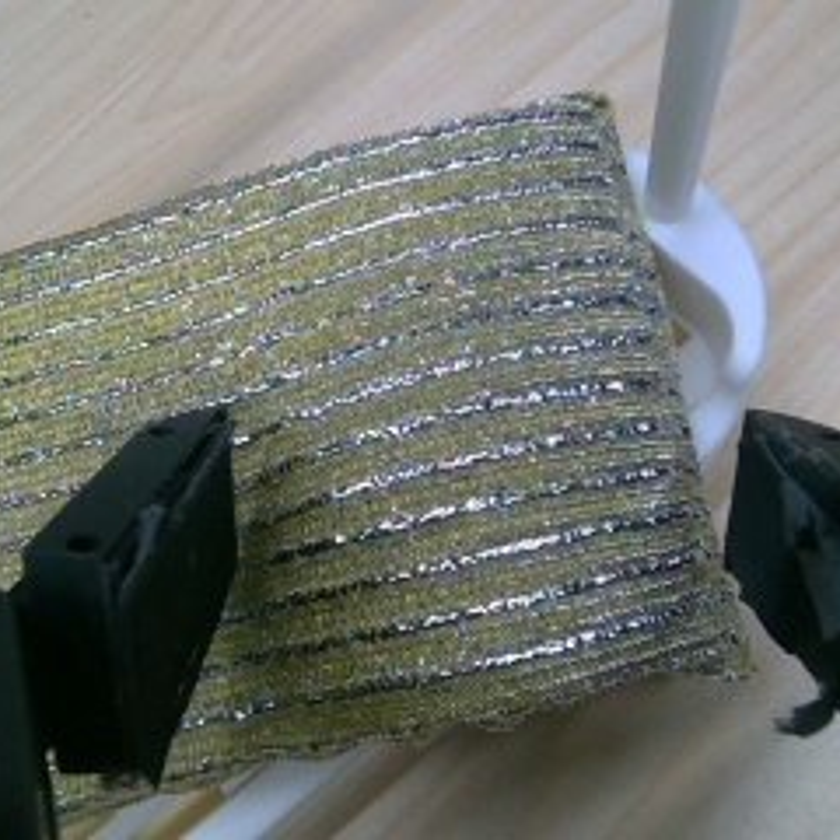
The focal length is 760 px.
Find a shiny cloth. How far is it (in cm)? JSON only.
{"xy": [393, 292], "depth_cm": 11.2}
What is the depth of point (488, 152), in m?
0.117
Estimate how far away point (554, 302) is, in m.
0.109
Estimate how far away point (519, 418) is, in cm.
10.3
